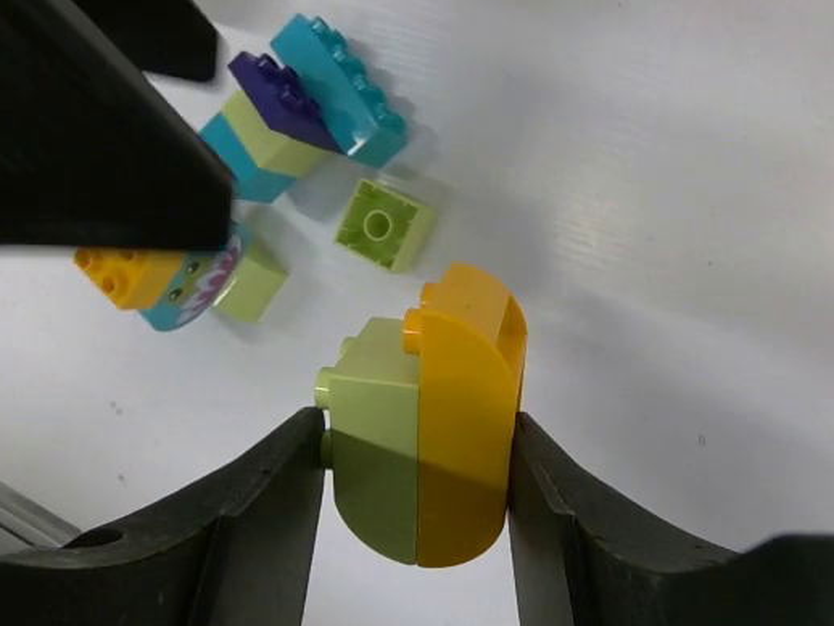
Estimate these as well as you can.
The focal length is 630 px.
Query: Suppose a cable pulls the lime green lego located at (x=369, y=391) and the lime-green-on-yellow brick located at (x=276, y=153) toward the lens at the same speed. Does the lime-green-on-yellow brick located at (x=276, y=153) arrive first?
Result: No.
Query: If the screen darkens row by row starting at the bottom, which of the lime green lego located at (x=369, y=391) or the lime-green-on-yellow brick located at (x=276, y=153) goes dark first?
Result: The lime green lego.
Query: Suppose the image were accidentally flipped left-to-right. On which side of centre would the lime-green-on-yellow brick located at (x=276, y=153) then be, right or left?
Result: Right.
